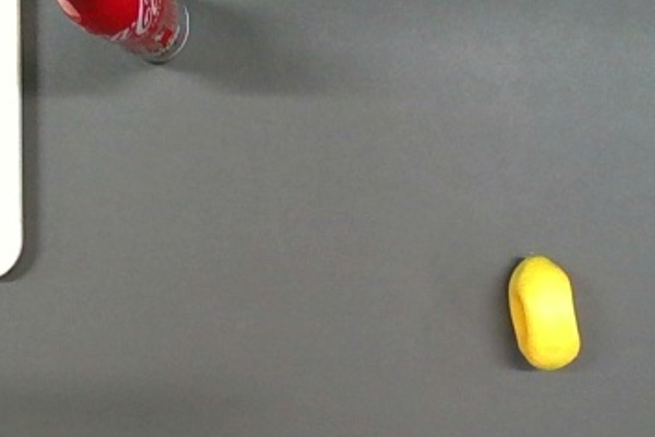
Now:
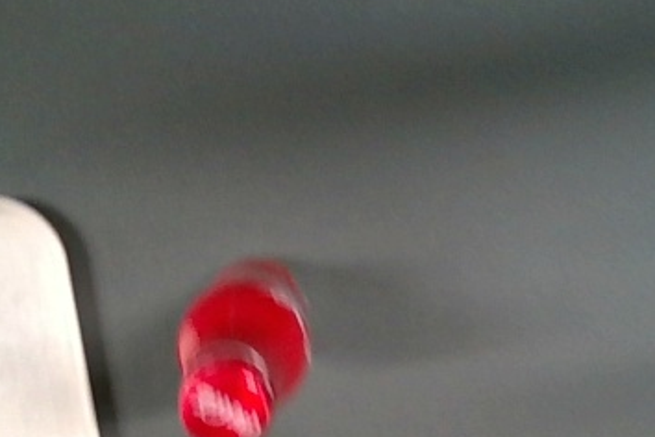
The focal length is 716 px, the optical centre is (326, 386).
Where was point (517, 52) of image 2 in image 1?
out of view
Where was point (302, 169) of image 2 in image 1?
out of view
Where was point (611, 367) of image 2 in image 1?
[413, 132]
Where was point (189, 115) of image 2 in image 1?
out of view
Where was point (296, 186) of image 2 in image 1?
out of view
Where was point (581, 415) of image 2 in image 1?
[385, 167]
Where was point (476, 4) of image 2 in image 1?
out of view
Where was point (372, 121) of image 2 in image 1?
out of view
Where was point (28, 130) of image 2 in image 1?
out of view
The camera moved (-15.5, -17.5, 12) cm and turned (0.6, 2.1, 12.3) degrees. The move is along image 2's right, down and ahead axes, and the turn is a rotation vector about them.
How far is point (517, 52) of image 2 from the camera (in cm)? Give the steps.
In image 1: out of view, so can't triangulate
Depth by eye ≈ 35.2 cm
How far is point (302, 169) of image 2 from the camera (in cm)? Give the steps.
In image 1: out of view, so can't triangulate
Depth by eye ≈ 35.8 cm
